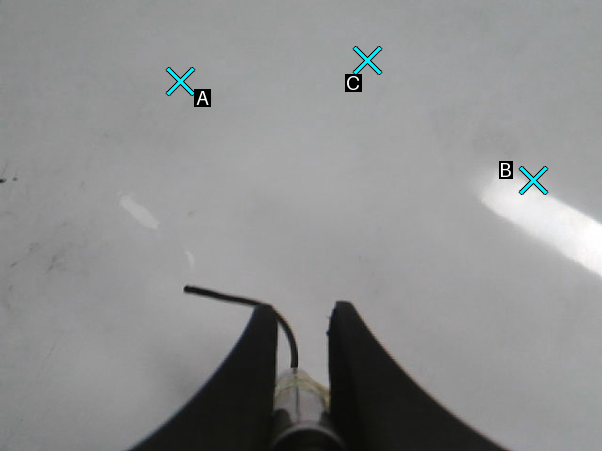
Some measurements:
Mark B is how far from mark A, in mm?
187 mm
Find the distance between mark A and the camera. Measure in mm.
256 mm
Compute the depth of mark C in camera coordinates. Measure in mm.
239 mm
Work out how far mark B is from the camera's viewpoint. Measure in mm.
205 mm
